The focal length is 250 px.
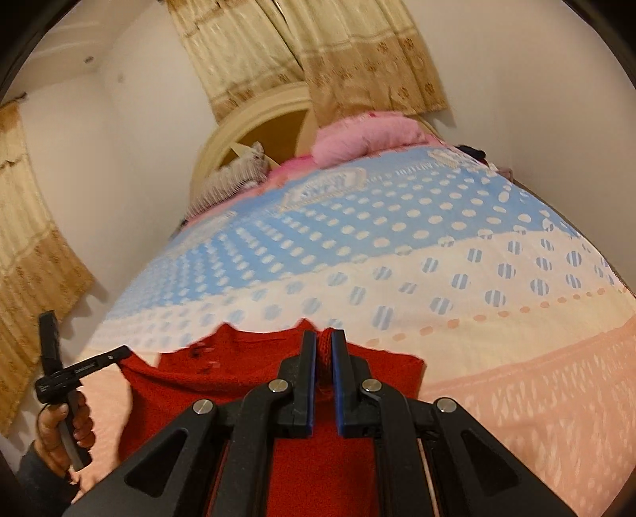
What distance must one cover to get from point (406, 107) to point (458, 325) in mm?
1469

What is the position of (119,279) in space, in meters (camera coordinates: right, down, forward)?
(-1.661, 0.044, 1.513)

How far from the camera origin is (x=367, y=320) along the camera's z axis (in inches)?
12.06

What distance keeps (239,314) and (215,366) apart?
4.38 inches

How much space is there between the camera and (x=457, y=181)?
0.529 m

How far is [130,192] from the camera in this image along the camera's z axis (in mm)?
1682

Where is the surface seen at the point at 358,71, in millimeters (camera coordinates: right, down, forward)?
(228, -1219, 1086)

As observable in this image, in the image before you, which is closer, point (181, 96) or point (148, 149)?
point (181, 96)

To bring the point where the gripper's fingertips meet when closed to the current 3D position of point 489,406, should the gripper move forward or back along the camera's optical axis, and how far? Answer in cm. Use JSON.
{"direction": "forward", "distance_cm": 3.1}

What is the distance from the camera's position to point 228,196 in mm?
1413

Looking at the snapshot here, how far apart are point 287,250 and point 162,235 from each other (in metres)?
2.120

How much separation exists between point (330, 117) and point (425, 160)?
86.6 centimetres

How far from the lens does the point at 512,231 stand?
321 millimetres

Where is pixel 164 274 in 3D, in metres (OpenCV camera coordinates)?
(-0.609, 0.002, 0.814)

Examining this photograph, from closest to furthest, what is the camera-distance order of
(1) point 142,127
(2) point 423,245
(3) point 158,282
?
1. (2) point 423,245
2. (3) point 158,282
3. (1) point 142,127

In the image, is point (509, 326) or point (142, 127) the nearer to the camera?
point (509, 326)

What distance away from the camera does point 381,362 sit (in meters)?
0.247

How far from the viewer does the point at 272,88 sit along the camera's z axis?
1.245 metres

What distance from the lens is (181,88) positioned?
1.245 meters

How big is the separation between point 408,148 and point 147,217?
224.6cm

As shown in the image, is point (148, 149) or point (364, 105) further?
point (148, 149)

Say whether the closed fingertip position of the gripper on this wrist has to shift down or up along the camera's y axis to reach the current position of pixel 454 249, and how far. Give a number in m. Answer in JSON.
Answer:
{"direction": "up", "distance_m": 0.074}

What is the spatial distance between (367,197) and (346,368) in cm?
60.4

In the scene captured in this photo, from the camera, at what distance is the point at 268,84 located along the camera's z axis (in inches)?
48.64

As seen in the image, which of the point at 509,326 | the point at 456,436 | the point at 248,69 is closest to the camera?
the point at 456,436

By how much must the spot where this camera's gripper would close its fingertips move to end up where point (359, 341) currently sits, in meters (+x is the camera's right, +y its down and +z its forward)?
(0.046, 0.046, 0.157)

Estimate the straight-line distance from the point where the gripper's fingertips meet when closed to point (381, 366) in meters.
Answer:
0.144
